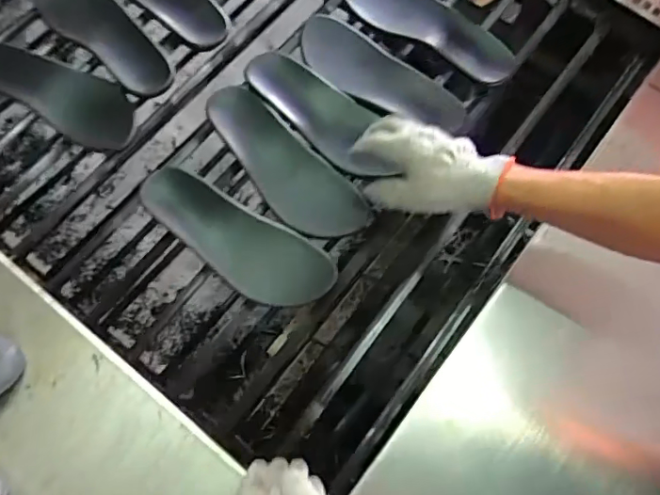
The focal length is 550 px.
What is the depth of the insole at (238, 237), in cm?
61.8
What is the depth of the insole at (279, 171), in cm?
65.8
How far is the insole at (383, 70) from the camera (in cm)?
70.1
